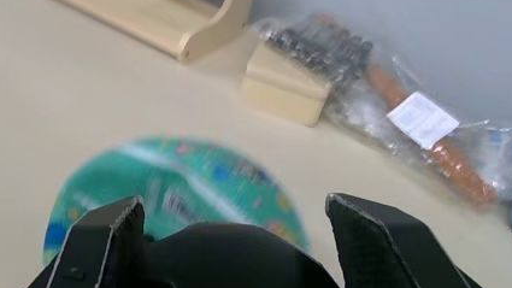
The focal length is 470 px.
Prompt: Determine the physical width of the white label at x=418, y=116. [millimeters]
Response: I'd say 60 mm.

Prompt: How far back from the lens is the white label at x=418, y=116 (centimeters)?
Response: Somewhere near 53.6 cm.

